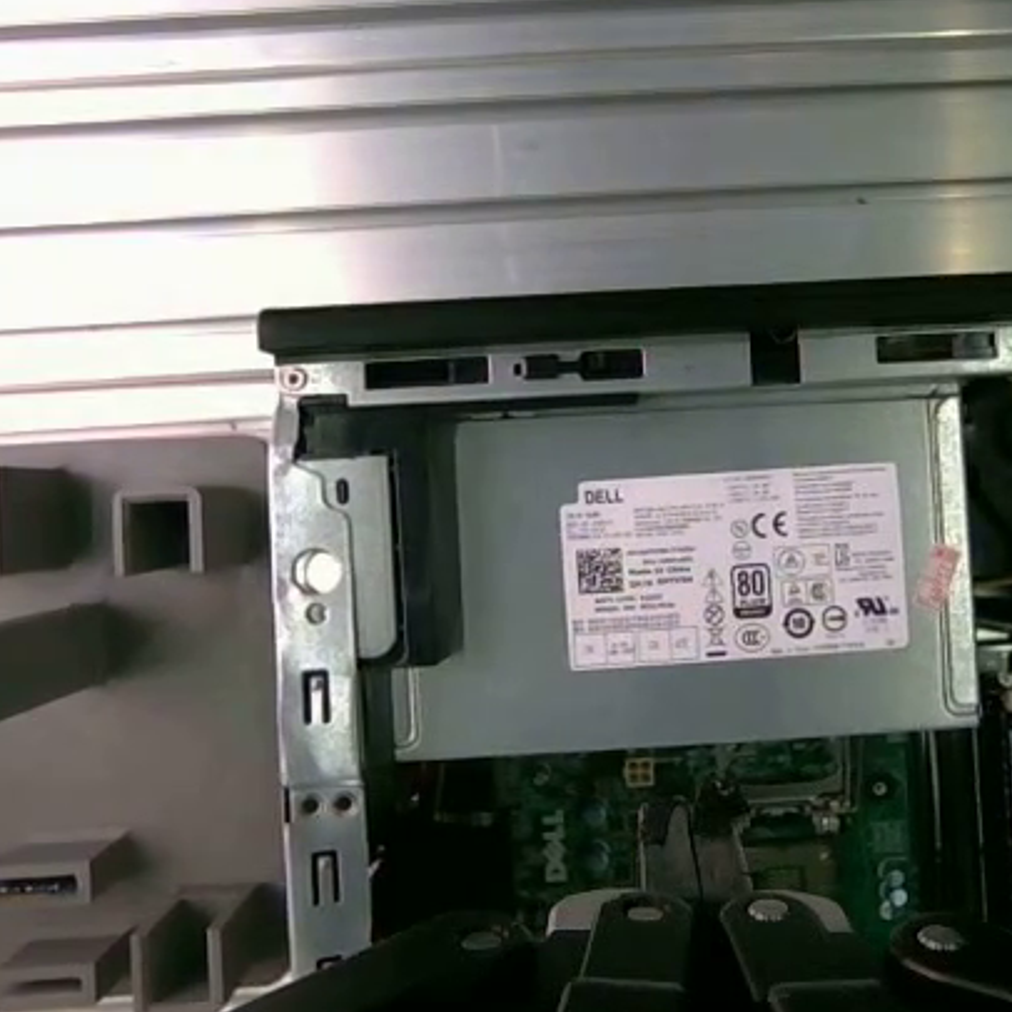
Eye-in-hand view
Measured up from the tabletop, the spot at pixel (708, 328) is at 6.6 inches.
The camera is 15.0 inches above the tabletop.
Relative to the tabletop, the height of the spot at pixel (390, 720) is 6.1 inches.
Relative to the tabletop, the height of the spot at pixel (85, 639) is 0.6 inches.
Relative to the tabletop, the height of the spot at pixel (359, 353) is 6.6 inches.
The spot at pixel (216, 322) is 0.0 inches above the tabletop.
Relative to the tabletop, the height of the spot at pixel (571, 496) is 6.1 inches.
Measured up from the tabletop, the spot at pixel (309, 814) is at 6.6 inches.
